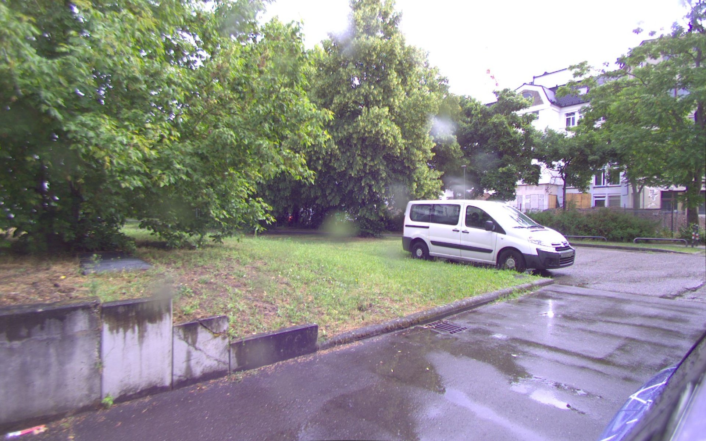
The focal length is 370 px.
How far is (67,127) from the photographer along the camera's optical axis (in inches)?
156

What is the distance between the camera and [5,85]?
3.64m

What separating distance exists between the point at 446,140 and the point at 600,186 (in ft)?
123

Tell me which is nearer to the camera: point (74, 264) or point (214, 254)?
point (74, 264)

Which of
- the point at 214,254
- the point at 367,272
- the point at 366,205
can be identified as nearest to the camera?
the point at 214,254

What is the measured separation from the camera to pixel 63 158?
16.1 feet

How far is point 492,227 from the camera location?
9360 mm

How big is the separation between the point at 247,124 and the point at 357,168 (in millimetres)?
12265

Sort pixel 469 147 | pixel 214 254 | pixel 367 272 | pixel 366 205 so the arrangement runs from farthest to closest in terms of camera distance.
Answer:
pixel 469 147 → pixel 366 205 → pixel 367 272 → pixel 214 254

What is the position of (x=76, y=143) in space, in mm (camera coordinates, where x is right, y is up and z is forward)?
(-3127, 810, 4201)

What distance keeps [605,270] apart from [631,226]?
1447cm

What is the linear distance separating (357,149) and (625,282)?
12126 mm

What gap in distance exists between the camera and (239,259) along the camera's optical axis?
6.26 meters

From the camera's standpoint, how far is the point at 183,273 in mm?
4564

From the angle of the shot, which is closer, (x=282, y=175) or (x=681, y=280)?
(x=681, y=280)

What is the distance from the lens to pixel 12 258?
4.71 metres

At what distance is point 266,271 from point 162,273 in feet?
5.73

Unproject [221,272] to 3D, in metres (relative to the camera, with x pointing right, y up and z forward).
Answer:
(-1.78, -0.75, 5.11)

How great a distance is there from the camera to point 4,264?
4405 mm

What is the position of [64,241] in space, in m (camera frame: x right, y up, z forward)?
(-4.74, -0.42, 6.09)

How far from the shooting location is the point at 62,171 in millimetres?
4743

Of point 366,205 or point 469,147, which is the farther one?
point 469,147

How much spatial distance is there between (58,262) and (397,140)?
557 inches
